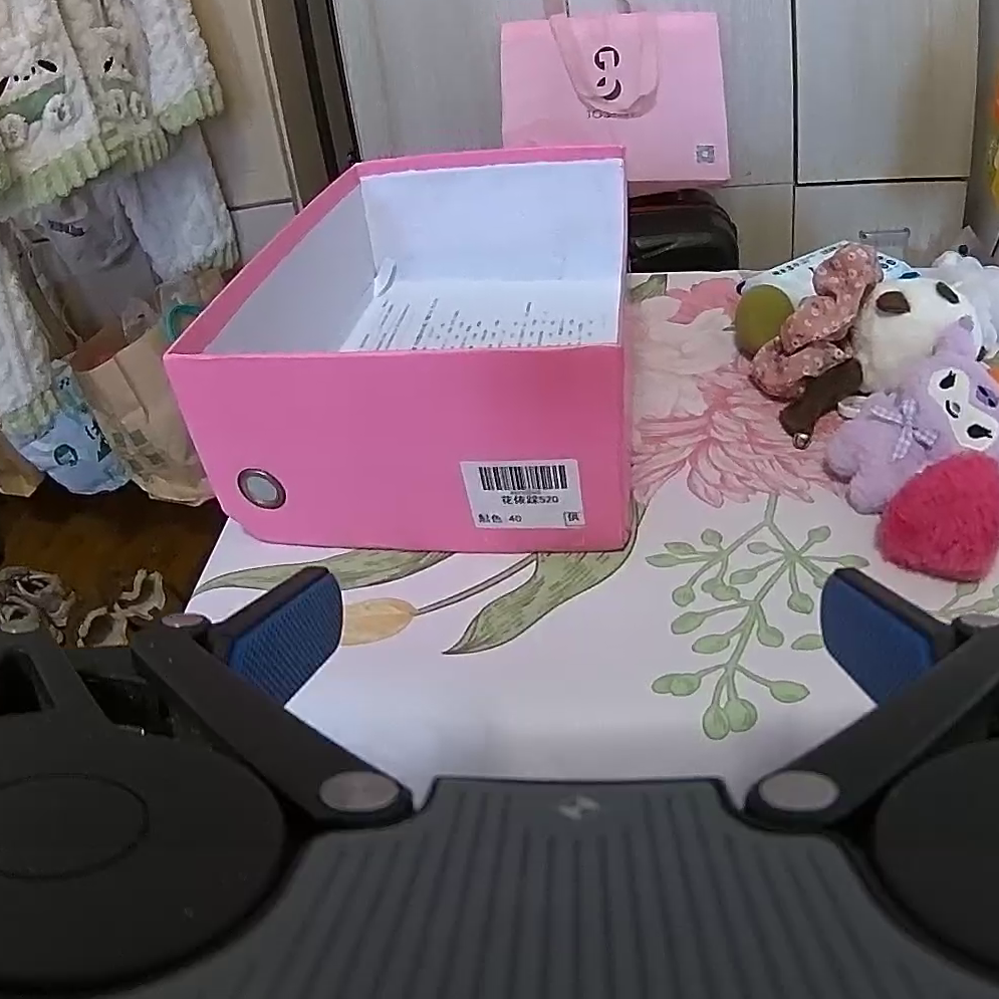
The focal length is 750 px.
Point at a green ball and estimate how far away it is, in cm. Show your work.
Location: (759, 311)
Edges: (738, 348), (775, 286)
Apparent span = √((775 - 738)² + (348 - 286)²) = 72 px
Actual span ≈ 4.7 cm
Distance from the camera = focal length · actual span / apparent span = 750 · 4.7 / 72 = 49.0 cm
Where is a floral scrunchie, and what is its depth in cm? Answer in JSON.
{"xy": [815, 301], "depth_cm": 40.6}
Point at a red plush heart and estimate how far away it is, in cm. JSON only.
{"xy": [949, 516], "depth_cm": 29.2}
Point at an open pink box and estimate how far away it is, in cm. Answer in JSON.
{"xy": [407, 434], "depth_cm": 30.7}
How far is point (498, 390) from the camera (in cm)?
29.1
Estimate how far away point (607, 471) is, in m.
0.309
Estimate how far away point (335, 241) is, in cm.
49.4
